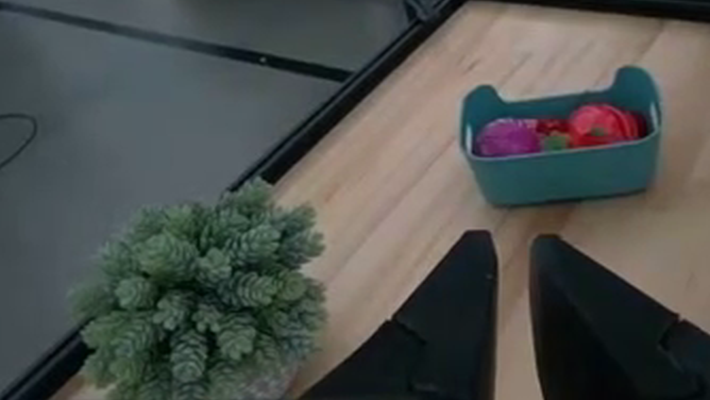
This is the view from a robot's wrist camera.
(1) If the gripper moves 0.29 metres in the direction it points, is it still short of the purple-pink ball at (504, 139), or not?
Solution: yes
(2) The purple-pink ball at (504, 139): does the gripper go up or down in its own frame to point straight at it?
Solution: down
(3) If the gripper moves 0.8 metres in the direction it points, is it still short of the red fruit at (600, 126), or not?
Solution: no
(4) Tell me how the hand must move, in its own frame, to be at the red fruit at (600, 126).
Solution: right 10.6 centimetres, down 10.8 centimetres and forward 40.8 centimetres
